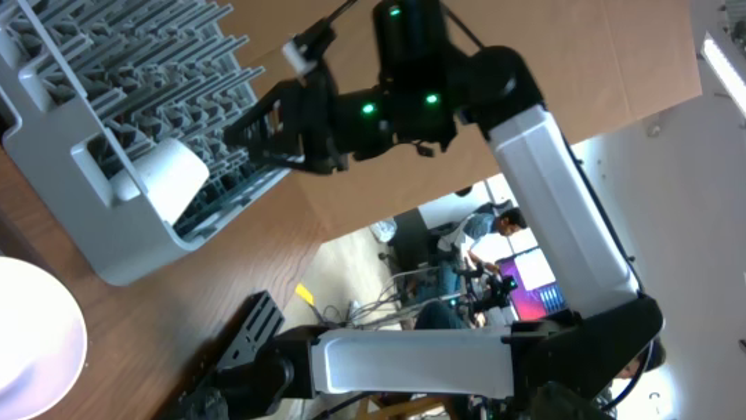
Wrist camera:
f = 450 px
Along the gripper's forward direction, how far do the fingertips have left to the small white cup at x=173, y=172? 14.6 inches
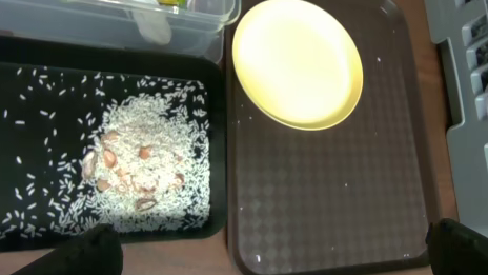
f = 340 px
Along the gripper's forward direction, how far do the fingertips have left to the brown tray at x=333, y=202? 10.3 inches
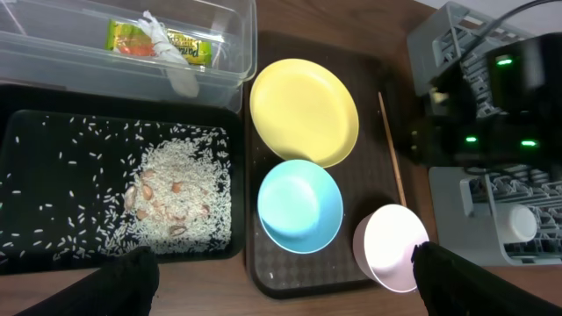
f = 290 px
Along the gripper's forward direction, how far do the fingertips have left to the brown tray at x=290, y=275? 7.9 inches
